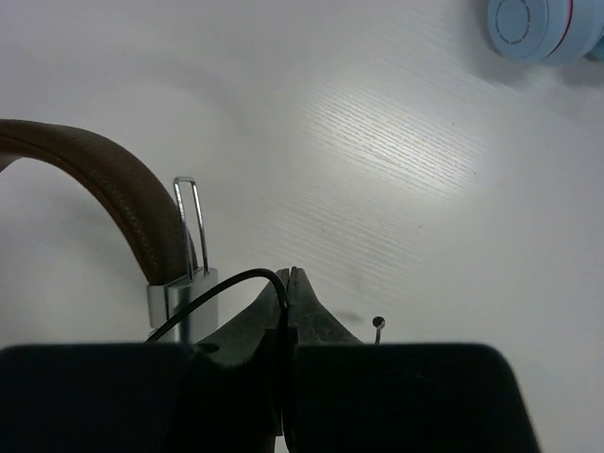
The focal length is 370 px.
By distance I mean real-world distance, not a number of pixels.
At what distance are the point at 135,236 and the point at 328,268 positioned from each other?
201mm

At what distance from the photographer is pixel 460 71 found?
1.011 ft

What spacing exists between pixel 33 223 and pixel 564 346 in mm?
464

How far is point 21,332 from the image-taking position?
29.7 centimetres

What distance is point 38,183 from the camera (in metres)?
0.289

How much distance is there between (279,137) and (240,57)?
2.75 inches

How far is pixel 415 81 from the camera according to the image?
1.003 feet

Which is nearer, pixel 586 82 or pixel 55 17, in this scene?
pixel 55 17

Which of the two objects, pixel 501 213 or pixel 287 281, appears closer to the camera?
pixel 287 281

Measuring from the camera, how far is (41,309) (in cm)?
29.6

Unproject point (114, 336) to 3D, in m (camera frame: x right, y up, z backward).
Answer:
(-0.155, -0.088, -0.303)

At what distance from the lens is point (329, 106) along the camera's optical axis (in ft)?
0.990

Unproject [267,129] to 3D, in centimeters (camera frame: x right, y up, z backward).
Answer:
(-2.9, 8.0, -29.9)

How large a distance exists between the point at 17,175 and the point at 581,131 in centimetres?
46.7

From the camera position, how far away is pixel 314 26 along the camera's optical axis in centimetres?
29.6

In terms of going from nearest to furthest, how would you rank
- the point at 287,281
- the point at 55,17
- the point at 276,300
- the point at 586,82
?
the point at 276,300, the point at 287,281, the point at 55,17, the point at 586,82

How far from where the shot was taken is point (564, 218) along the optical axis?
1.063ft
